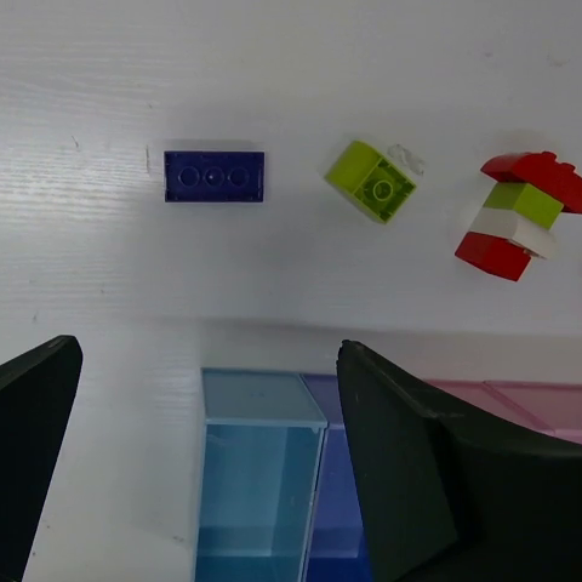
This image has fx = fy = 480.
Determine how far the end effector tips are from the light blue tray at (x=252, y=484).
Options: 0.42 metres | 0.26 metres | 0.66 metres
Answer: 0.26 metres
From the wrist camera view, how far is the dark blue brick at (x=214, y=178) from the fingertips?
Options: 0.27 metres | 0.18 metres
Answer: 0.18 metres
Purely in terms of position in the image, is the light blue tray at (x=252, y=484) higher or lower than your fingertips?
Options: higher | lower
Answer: lower
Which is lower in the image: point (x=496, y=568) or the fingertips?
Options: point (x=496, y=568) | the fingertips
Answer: point (x=496, y=568)
